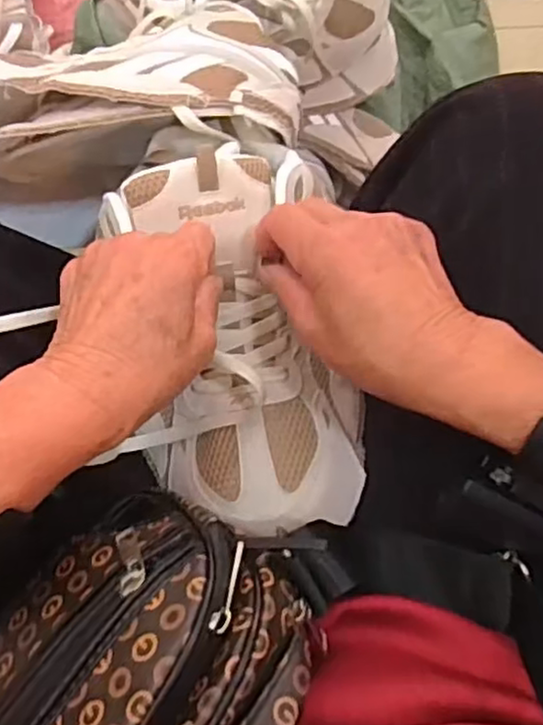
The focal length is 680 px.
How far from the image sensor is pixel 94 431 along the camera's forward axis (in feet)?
0.919

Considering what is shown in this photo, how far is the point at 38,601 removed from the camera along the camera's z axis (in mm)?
299

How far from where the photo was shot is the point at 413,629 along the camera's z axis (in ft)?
1.026

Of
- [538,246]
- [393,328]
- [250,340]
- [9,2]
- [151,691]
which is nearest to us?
[151,691]

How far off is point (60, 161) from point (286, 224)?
0.231 meters

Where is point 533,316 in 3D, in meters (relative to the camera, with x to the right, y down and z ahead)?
(0.132, -0.024, 0.348)

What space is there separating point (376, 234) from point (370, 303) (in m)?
0.034

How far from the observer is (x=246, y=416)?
1.225ft

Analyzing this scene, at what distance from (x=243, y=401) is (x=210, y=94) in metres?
0.181

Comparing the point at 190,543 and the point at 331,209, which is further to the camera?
the point at 331,209

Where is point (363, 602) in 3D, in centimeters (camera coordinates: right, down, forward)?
(4.2, 11.0, 32.2)

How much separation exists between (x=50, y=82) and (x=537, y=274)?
278 mm

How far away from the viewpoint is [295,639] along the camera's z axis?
281 mm

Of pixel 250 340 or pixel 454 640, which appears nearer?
pixel 454 640

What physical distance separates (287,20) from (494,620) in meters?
0.418

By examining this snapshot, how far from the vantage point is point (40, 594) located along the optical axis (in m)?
0.301

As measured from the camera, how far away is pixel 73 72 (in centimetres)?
38.3

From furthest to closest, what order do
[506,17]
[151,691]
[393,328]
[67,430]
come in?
[506,17] > [393,328] > [67,430] > [151,691]

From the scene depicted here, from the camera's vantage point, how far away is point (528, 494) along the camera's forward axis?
321mm

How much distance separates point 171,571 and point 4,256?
0.225 m

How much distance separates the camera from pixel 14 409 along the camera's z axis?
0.907ft

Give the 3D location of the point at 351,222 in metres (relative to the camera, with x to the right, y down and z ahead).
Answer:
(0.037, -0.066, 0.317)

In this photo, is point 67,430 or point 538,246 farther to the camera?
point 538,246
